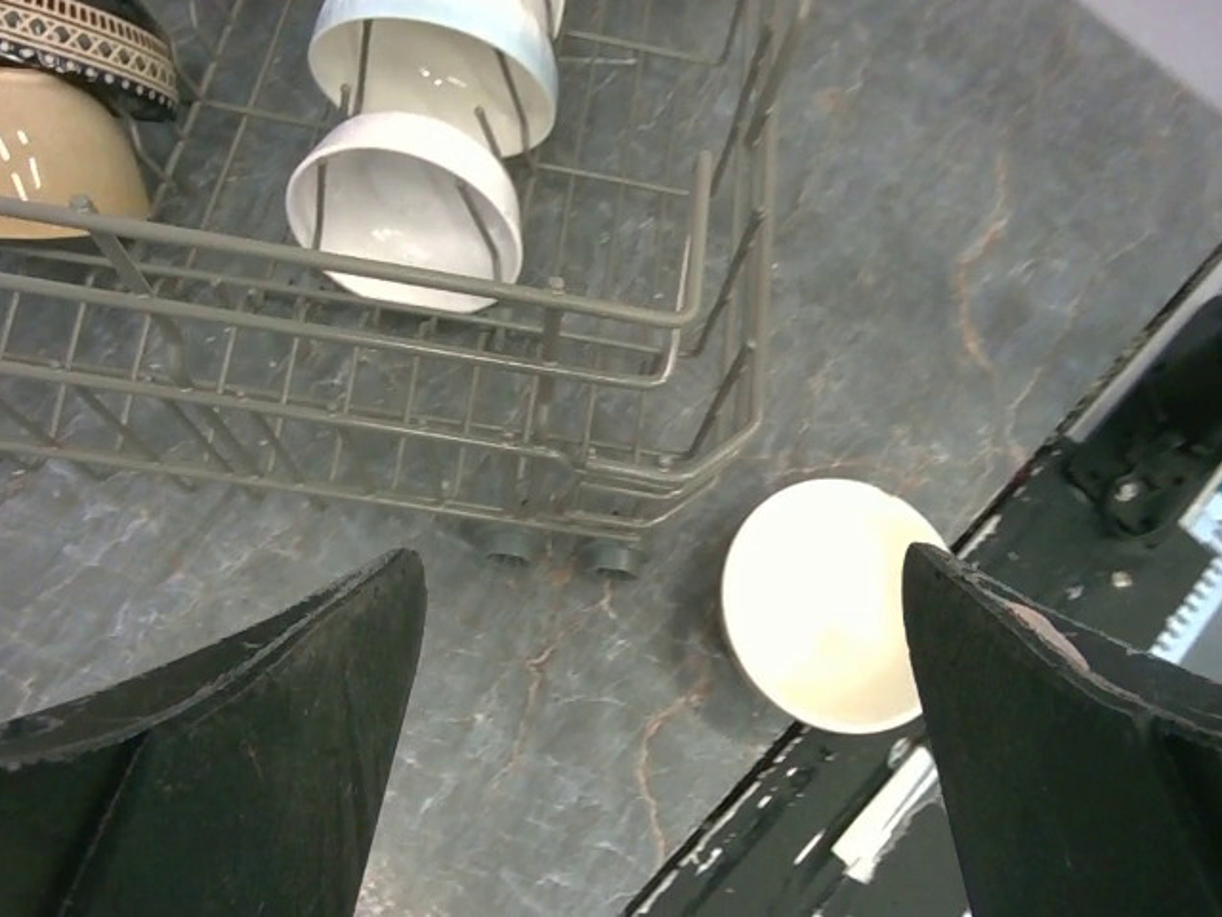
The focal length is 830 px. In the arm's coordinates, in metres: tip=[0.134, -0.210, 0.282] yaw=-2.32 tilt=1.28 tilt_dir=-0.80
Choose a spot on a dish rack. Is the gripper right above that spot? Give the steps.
Dish rack: pixel (155, 344)
Where the gripper would land: (590, 716)
Offset right in the image ≈ -0.236 m
Offset up in the image ≈ 0.188 m
Image right, in the arm's axes = (cos(yaw), sin(yaw)) = (cos(-2.32), sin(-2.32)) = (-0.681, -0.732)
Image up, in the arm's axes = (-sin(yaw), cos(yaw)) = (0.732, -0.681)
Move = offset right * image right + offset up * image up = -0.236 * (-0.681, -0.732) + 0.188 * (0.732, -0.681) = (0.298, 0.045) m
Target = tip + move = (0.134, -0.210) + (0.298, 0.045) = (0.432, -0.165) m
Length of the move = sqrt(0.298^2 + 0.045^2) = 0.301 m
Lined up (within 0.02 m)? 0.301 >= 0.02, so no
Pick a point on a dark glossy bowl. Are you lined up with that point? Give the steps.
Dark glossy bowl: pixel (88, 39)
Where the gripper would land: (590, 716)
Offset right in the image ≈ -0.234 m
Offset up in the image ≈ 0.273 m
Image right, in the arm's axes = (cos(yaw), sin(yaw)) = (cos(-2.32), sin(-2.32)) = (-0.681, -0.732)
Image up, in the arm's axes = (-sin(yaw), cos(yaw)) = (0.732, -0.681)
Move = offset right * image right + offset up * image up = -0.234 * (-0.681, -0.732) + 0.273 * (0.732, -0.681) = (0.359, -0.015) m
Target = tip + move = (0.134, -0.210) + (0.359, -0.015) = (0.493, -0.225) m
Length of the move = sqrt(0.359^2 + (-0.015)^2) = 0.359 m
Lined up (within 0.02 m)? 0.359 >= 0.02, so no
